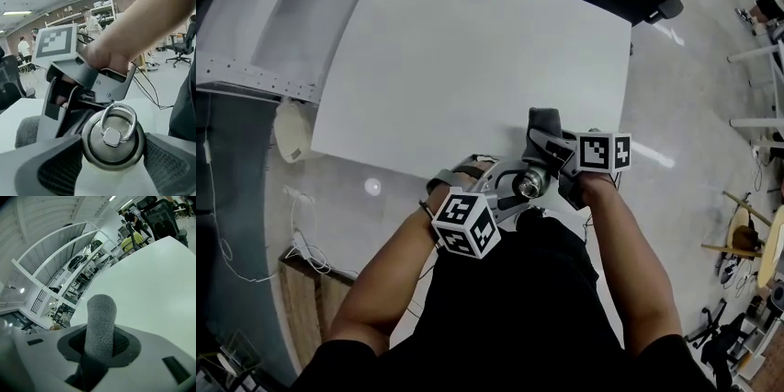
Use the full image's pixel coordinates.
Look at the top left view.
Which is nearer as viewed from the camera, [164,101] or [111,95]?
[111,95]

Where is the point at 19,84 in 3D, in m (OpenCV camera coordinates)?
(-0.861, -0.126, 1.132)

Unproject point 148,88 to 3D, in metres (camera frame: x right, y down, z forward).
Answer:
(0.840, -0.154, 1.768)

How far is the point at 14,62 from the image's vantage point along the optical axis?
3.486ft

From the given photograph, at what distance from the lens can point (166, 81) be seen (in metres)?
1.805

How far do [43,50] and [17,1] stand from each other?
499.5 cm

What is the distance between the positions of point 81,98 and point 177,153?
146 mm

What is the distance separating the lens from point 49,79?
147mm

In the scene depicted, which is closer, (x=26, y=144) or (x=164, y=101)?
(x=26, y=144)

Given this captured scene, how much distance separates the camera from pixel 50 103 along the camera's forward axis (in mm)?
144

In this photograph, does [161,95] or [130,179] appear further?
[161,95]

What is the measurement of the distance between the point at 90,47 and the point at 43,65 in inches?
2.84

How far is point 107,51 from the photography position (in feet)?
0.526

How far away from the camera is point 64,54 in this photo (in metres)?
0.137

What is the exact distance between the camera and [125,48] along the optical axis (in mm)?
162

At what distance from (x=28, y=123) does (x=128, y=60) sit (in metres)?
0.186

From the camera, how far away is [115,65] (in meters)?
0.164

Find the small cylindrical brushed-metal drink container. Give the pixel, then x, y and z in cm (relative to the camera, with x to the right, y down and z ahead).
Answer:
(113, 140), at (1.3, 3.7, 9.6)
